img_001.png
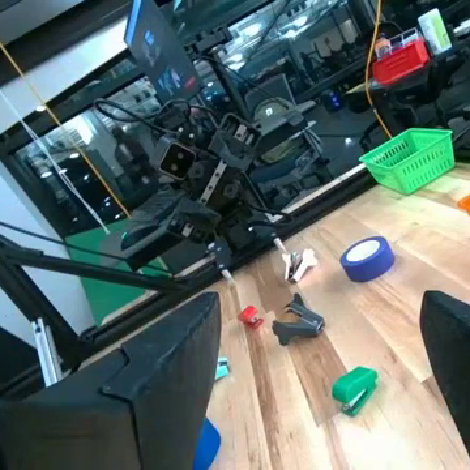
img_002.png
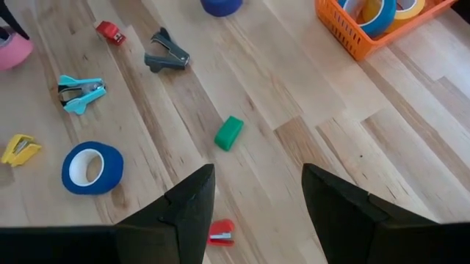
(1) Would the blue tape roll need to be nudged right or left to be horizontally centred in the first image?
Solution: left
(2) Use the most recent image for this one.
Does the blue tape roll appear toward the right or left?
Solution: left
